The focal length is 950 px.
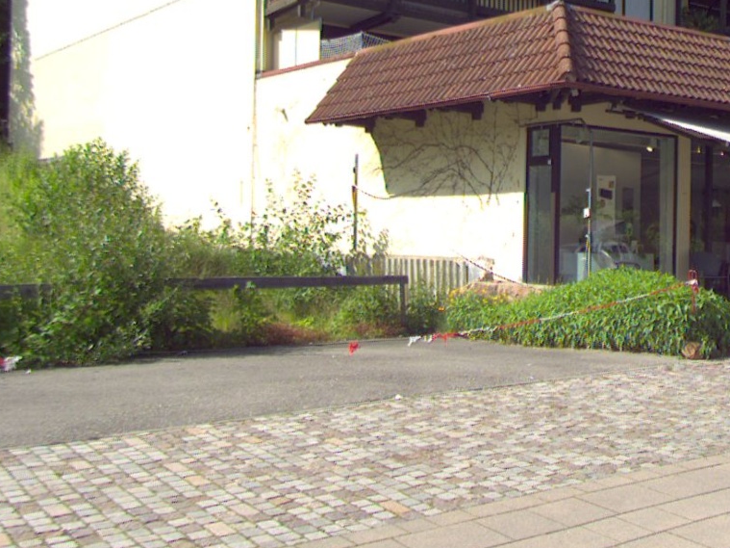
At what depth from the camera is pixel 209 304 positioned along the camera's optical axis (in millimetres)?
12707

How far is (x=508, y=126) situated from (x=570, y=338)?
4.52 meters

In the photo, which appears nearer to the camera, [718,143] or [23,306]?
[23,306]

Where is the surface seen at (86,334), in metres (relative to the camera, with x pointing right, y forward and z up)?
(-3.20, 11.66, -0.67)

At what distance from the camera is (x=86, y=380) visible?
9552 millimetres

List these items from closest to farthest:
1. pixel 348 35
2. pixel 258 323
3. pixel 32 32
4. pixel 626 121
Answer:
pixel 258 323
pixel 626 121
pixel 348 35
pixel 32 32

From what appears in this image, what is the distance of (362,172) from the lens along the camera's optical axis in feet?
60.3

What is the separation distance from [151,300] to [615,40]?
7.51 metres

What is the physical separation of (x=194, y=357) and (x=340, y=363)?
75.1 inches

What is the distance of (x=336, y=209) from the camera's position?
749 inches

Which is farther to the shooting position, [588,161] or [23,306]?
[588,161]

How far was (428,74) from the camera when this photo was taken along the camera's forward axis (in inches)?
611

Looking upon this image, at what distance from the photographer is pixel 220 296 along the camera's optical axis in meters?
15.4

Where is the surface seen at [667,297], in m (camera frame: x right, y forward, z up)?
(3.48, 10.68, -0.26)

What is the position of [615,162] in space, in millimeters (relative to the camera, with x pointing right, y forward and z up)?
(4564, 16935, 1960)

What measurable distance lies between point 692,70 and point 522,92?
271 centimetres

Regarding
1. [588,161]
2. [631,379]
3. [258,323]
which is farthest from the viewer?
[588,161]

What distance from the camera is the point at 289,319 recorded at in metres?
15.1

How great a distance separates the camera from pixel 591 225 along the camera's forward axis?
13.7 m

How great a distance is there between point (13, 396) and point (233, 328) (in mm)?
4410

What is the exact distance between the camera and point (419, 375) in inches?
363

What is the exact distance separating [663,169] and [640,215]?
18.1 feet

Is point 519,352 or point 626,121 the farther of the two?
point 626,121
